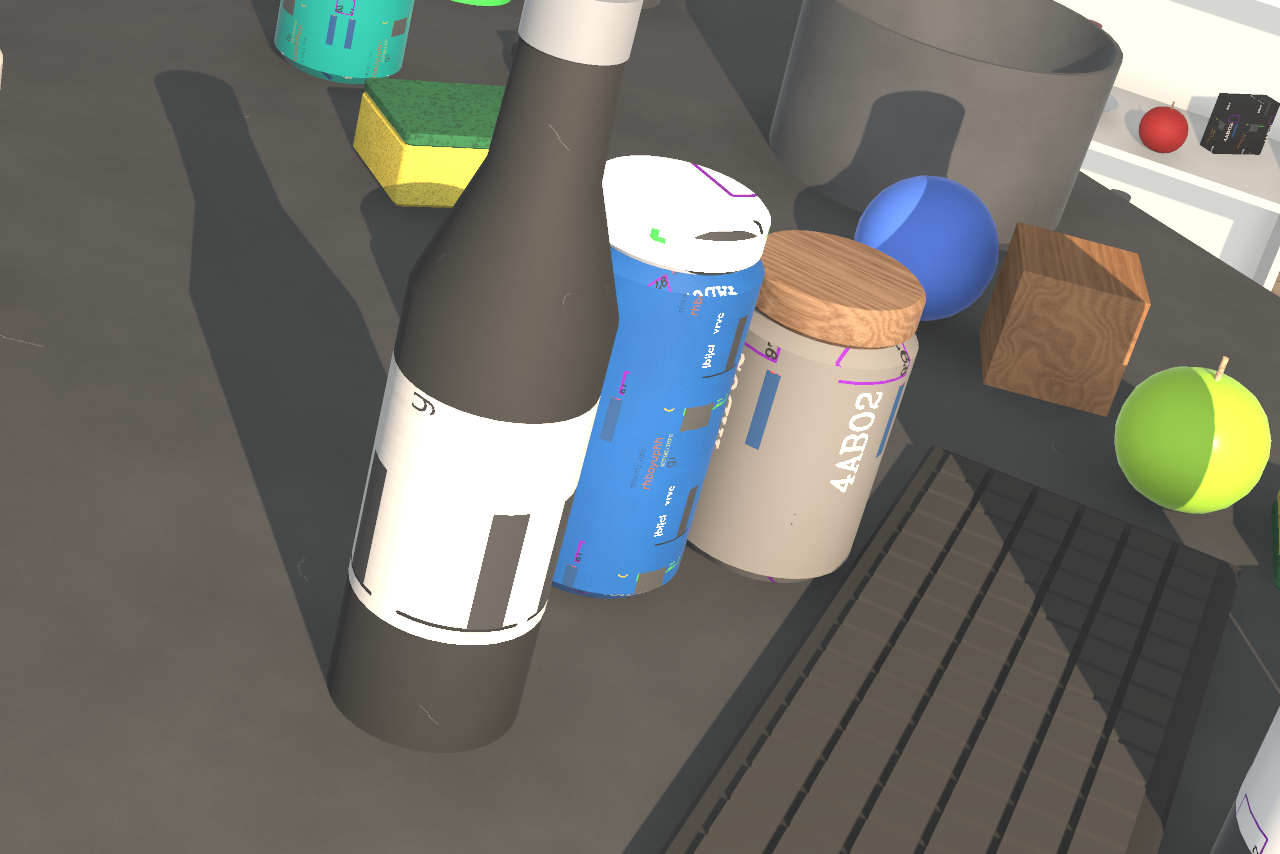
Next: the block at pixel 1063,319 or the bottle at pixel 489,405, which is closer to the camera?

the bottle

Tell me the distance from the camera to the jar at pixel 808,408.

about 72.3 cm

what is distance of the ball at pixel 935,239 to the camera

about 95.3 cm

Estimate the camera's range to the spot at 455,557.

about 60.1 cm

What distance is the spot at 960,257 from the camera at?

about 95.6 cm

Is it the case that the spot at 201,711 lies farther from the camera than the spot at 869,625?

nope

